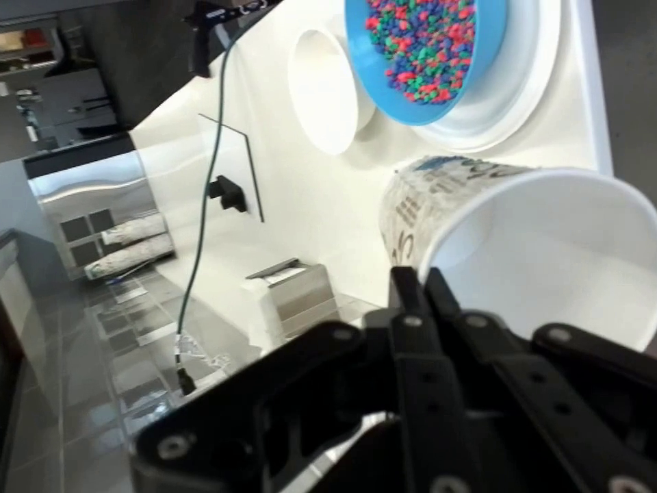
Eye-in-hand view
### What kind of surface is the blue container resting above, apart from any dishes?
A white tabletop

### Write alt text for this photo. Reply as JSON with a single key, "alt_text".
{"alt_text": "A black gripper at the rim of a white cup with printed sides, near a blue bowl of small colourful pieces on a white table"}

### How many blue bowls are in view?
There is one blue bowl.

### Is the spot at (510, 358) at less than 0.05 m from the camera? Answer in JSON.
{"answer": false}

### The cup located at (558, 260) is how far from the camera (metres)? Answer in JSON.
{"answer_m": 0.20}

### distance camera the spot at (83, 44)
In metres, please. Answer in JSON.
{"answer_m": 5.48}

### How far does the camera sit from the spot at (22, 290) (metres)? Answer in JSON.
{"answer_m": 2.14}

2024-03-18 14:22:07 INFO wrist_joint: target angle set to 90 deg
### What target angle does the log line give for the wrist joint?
90 deg

